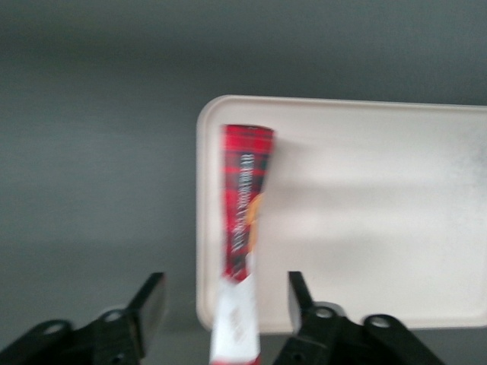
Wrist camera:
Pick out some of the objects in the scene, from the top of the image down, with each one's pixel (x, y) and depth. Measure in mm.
1. red plaid snack packet: [247, 149]; 222 mm
2. white plastic tray: [380, 207]; 346 mm

